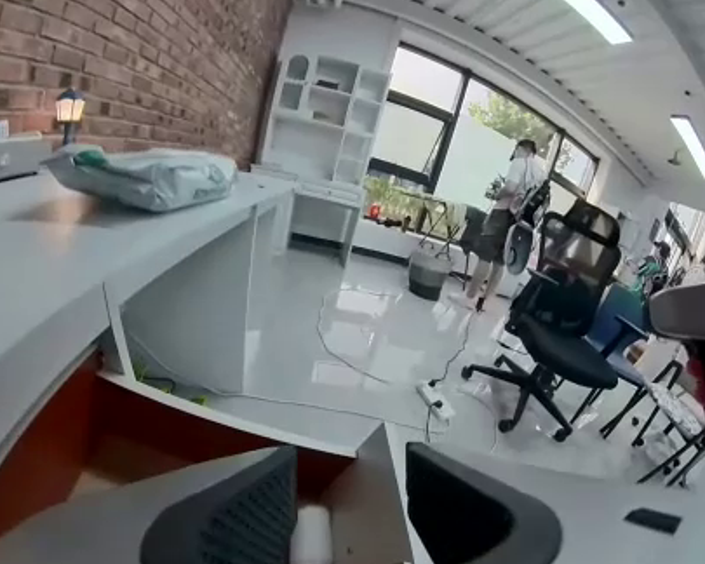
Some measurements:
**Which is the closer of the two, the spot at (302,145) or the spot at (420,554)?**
spot at (420,554)

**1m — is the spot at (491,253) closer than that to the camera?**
no

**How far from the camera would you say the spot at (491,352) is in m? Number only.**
1.72

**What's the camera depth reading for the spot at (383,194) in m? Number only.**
3.29

